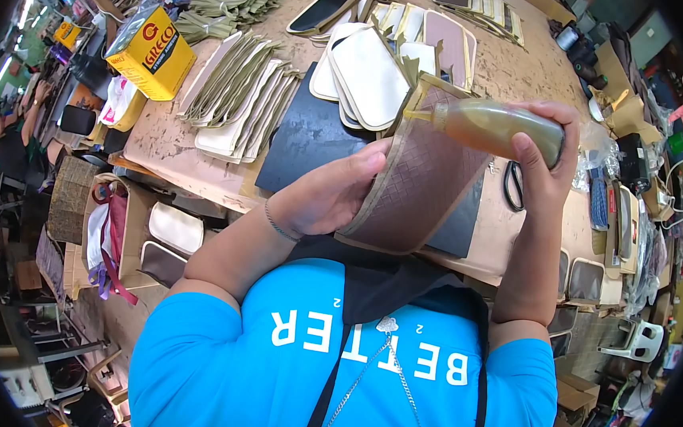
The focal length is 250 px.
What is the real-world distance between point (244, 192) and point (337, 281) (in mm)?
274

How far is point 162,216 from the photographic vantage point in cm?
61.5

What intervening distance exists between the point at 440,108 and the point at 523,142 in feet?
0.261

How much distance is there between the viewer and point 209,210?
1.151 m

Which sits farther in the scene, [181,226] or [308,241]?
[181,226]

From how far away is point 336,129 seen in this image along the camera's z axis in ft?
1.420

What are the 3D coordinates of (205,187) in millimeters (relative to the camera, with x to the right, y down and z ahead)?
(-283, -52, 454)

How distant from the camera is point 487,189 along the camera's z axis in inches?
17.21

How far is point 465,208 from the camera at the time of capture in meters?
0.408

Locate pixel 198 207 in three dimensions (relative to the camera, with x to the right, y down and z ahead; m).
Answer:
(-0.764, -0.025, 1.157)

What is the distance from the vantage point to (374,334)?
0.737 ft

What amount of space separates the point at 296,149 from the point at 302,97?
113 mm

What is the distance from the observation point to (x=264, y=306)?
0.798 ft

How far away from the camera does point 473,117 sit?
176 mm

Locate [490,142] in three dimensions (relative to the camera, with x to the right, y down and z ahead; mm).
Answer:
(133, -62, 183)

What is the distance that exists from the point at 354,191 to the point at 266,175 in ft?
0.743

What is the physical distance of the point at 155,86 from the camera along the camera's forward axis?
0.409m

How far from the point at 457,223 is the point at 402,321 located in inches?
9.33

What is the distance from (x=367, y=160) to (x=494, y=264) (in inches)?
15.62
